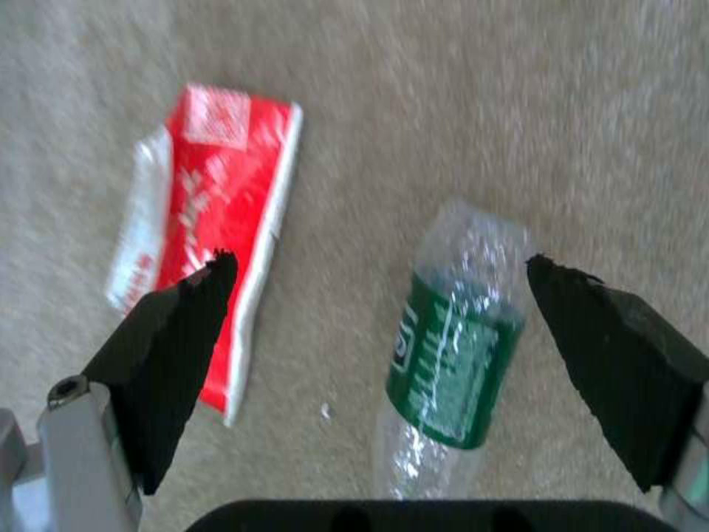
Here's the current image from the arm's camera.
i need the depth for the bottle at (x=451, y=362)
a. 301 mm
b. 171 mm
b.
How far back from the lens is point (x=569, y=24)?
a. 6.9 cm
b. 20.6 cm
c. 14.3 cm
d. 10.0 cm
b.
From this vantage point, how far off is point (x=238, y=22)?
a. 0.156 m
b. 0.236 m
b.
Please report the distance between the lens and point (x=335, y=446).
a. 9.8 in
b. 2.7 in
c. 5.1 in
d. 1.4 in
a.
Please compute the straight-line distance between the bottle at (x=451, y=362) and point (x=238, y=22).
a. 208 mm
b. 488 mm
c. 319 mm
a.
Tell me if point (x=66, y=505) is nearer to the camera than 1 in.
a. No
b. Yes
a.
